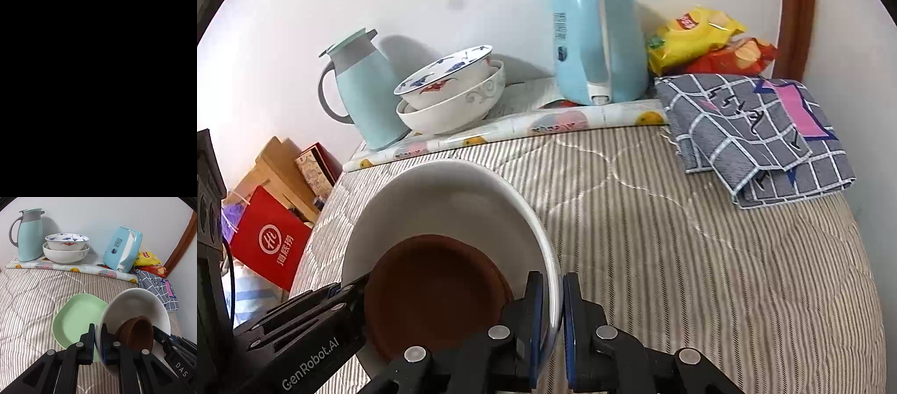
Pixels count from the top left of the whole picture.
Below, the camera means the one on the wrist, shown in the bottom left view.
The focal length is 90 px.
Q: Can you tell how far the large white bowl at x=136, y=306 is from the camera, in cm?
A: approx. 13.4 centimeters
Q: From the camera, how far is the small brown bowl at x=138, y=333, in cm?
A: approx. 12.4 centimeters
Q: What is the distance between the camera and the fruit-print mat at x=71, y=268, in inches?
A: approx. 12.5 inches
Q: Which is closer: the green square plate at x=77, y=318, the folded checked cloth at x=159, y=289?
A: the green square plate
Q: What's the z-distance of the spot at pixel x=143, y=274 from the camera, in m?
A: approx. 0.356 meters
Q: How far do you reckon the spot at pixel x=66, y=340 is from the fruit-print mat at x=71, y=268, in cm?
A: approx. 24.5 centimeters
